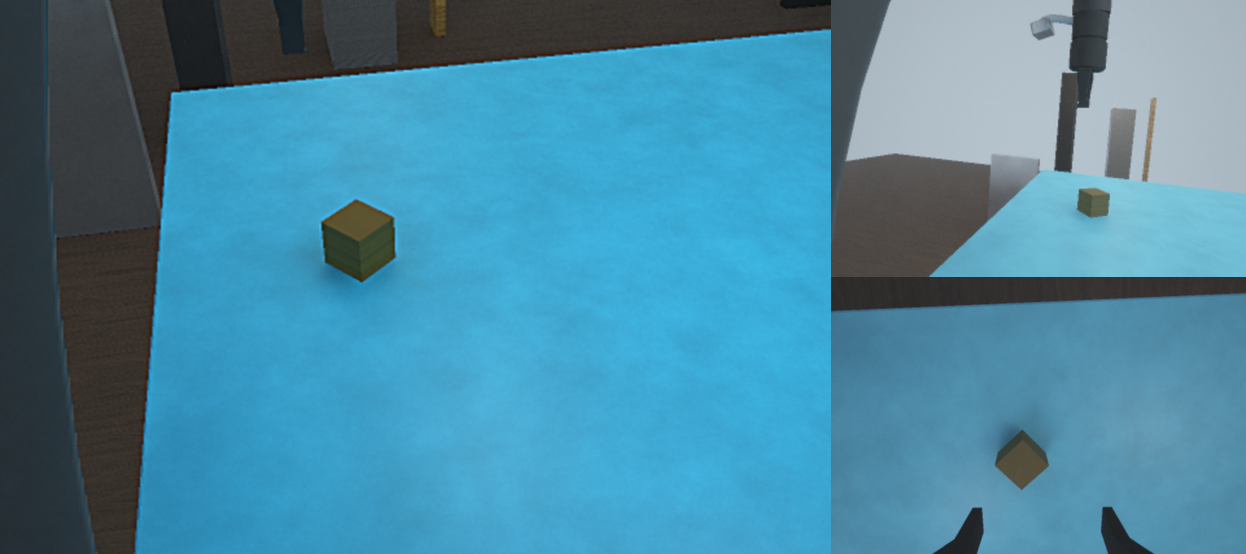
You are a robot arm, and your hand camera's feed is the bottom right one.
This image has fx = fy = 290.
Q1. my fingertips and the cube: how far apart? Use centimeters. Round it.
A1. ~16 centimetres

